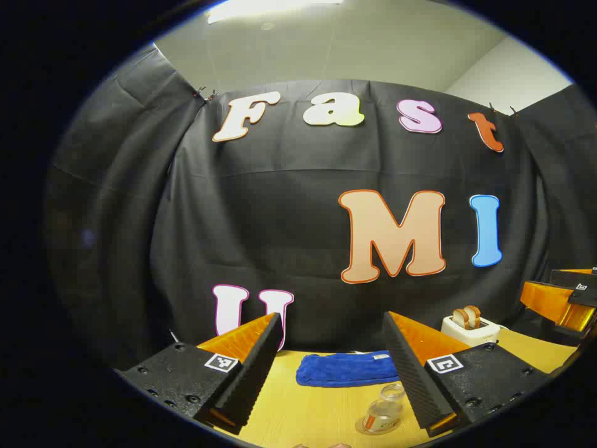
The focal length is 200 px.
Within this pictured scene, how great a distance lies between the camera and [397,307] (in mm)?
518

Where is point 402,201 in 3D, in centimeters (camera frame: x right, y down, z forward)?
(31.8, -8.2, 55.3)

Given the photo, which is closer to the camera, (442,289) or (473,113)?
(442,289)

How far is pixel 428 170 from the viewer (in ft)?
1.802

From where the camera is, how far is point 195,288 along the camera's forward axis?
65.0cm

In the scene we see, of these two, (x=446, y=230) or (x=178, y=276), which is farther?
(x=178, y=276)

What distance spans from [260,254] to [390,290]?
0.425 meters

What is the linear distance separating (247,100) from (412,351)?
1.227m

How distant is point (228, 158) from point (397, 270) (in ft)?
2.454

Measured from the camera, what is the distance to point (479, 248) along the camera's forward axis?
465 millimetres

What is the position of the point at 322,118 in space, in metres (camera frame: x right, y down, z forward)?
(0.080, -0.502, 0.724)

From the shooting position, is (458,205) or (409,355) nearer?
(409,355)

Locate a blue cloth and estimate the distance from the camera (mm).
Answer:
(345, 368), 413 mm

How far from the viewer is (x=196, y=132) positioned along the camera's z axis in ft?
2.571

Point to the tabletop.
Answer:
[311,416]

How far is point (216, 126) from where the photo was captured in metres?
0.827

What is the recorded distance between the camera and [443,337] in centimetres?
7.5

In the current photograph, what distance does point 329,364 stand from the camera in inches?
17.42

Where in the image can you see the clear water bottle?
(383, 413)

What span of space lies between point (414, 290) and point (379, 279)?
0.131 metres
